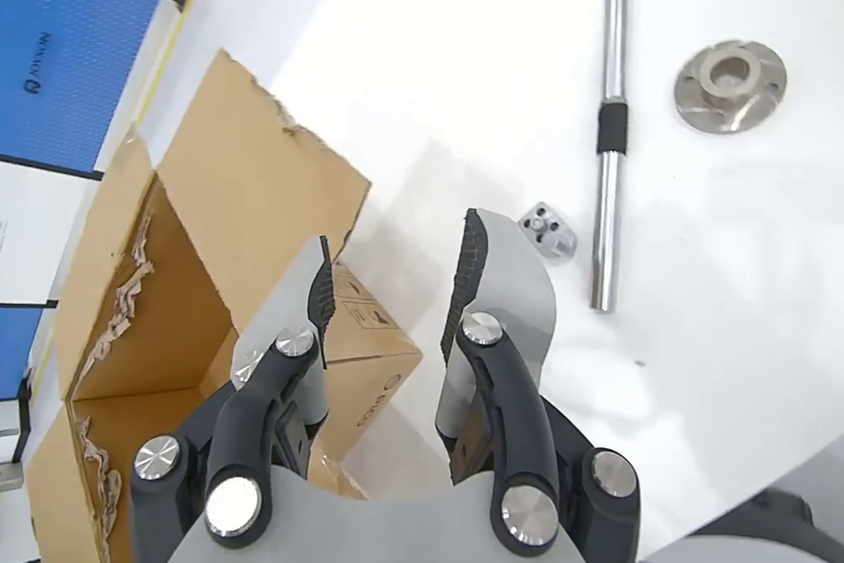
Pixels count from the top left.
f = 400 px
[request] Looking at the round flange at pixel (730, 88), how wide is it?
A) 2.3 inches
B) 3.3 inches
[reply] A)
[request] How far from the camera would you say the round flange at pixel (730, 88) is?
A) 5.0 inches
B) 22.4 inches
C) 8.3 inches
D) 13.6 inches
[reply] C)
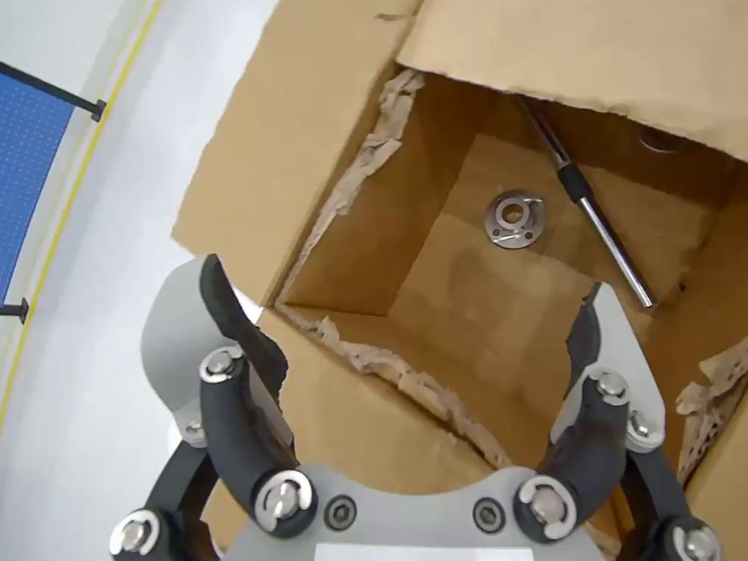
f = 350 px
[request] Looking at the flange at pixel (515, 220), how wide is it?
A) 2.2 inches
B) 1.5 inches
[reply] A)
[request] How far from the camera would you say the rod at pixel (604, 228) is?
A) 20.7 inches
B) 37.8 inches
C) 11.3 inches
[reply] C)
